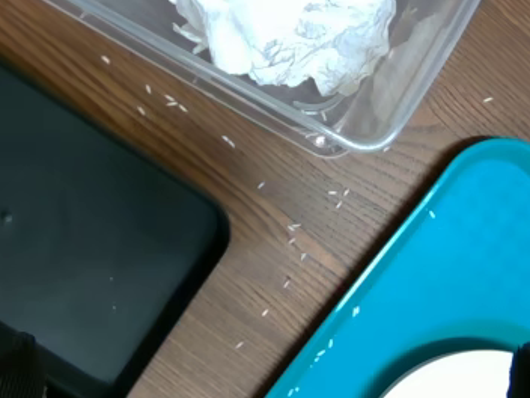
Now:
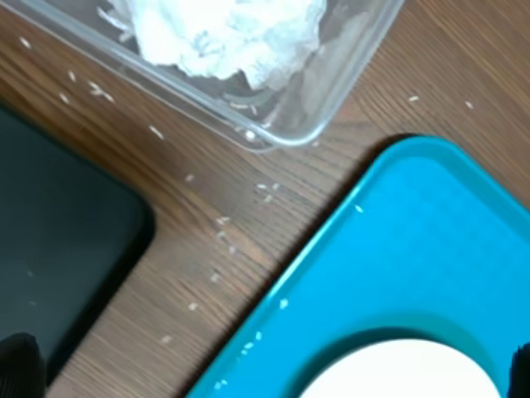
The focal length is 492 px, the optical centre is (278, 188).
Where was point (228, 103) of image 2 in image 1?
[298, 110]
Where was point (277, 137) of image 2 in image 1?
[348, 143]
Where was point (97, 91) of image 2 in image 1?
[172, 103]
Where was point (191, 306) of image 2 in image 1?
[264, 313]
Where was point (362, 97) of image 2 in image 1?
[433, 100]
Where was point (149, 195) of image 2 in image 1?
[222, 202]
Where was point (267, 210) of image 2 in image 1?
[338, 216]
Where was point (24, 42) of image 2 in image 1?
[105, 59]
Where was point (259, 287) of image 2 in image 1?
[331, 294]
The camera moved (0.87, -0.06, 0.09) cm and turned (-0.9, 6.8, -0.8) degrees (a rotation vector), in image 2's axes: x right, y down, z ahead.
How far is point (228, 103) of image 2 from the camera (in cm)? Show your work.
Same point in image 1: (298, 110)
Lens distortion: small
Corrected for the turn = (298, 110) rotated by (0.9, -6.8, 0.8) degrees = (241, 102)
Shift in x = 241 − 228 = 13 px
Pixels from centre = 241 − 278 = -37 px
Depth = (focal length × move right − pixels from centre × move ahead) / shift = (492 × 0.87 − (-37) × 0.09) / 13 = (428.04 − (-3.33)) / 13 = 431.37 / 13 = 33.2 cm
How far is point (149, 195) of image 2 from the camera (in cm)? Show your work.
Same point in image 1: (222, 202)
Lens distortion: small
Corrected for the turn = (222, 202) rotated by (0.9, -6.8, 0.8) degrees = (162, 193)
Shift in x = 162 − 149 = 13 px
Pixels from centre = 162 − 278 = -116 px
Depth = (focal length × move right − pixels from centre × move ahead) / shift = (492 × 0.87 − (-116) × 0.09) / 13 = (428.04 − (-10.44)) / 13 = 438.48 / 13 = 33.7 cm
